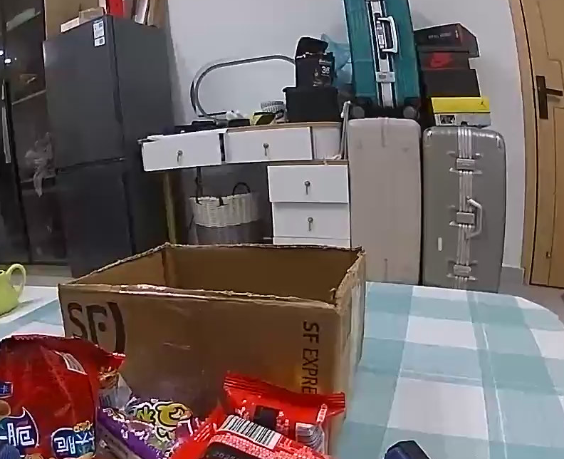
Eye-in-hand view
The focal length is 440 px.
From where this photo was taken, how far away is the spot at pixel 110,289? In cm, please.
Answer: The spot at pixel 110,289 sits about 30.3cm away.
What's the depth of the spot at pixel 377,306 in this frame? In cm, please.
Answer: Maybe 60.7cm.
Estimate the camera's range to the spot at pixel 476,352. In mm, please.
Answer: About 453mm.
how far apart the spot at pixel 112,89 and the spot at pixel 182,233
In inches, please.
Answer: Approximately 42.6in.
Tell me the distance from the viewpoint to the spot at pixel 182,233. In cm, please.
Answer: Maybe 292.0cm.
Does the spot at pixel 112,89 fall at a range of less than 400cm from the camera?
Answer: Yes.
